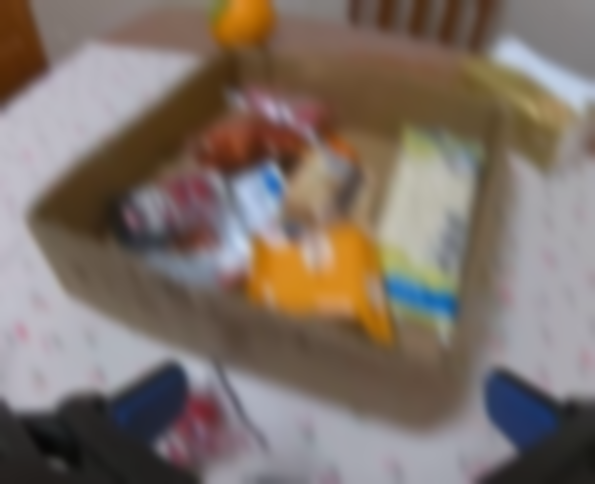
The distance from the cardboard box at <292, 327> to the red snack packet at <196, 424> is 83 mm.
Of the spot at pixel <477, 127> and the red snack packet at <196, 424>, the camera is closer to the red snack packet at <196, 424>.
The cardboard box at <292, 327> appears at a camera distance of 193 mm.
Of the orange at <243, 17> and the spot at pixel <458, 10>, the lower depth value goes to the orange at <243, 17>.
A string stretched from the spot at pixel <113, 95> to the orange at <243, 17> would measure 172 mm.
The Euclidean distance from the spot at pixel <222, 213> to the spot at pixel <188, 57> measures 314 mm.
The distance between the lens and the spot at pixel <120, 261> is 215 mm.
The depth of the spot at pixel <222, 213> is 301 mm.
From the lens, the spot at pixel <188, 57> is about 522 mm away.
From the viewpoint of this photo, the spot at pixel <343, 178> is 312 mm away.
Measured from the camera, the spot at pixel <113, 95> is 470 mm away.
